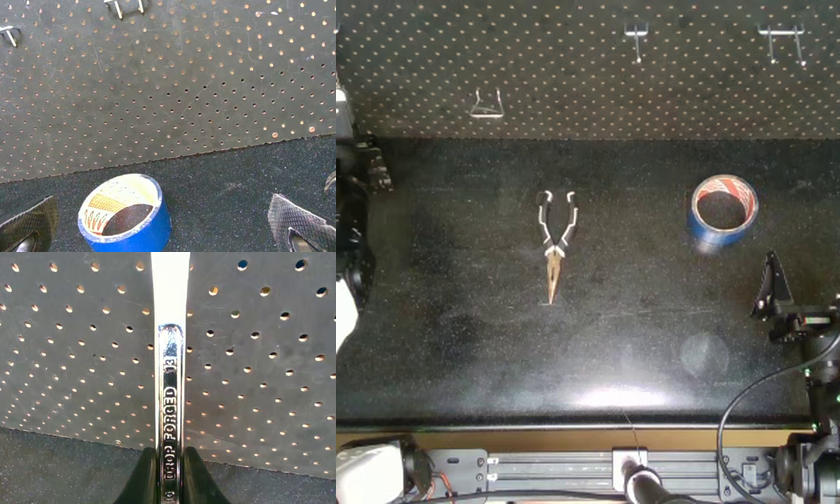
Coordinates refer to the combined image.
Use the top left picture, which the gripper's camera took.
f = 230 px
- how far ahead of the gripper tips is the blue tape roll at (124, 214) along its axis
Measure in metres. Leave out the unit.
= 0.130
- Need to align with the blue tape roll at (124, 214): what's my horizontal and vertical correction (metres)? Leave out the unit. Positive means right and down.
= [-0.052, 0.161]
